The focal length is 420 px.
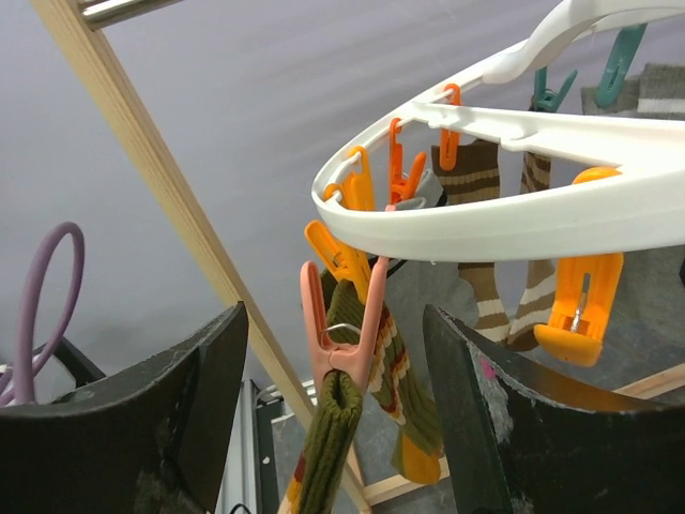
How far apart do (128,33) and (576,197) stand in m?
0.43

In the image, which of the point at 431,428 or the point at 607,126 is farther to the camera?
the point at 431,428

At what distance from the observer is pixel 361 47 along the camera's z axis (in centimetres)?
42.2

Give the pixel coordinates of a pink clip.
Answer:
(345, 362)

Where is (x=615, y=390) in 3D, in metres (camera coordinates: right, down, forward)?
(0.337, 0.162, 0.507)

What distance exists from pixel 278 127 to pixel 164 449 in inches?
16.64

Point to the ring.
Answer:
[482,214]

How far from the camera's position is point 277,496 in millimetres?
559

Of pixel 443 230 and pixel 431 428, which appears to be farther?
pixel 431 428

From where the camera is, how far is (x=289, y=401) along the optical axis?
344mm

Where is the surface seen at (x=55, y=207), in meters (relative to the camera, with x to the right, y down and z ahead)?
(-0.325, -0.058, 0.472)

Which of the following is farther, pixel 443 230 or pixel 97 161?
pixel 97 161

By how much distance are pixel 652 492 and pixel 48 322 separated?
2.236ft

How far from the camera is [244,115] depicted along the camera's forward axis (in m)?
0.45

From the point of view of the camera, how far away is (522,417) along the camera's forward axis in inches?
2.75

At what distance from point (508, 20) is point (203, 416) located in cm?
48.5

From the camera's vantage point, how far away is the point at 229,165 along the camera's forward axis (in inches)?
18.77

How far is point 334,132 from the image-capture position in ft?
1.55

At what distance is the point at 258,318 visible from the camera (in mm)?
292
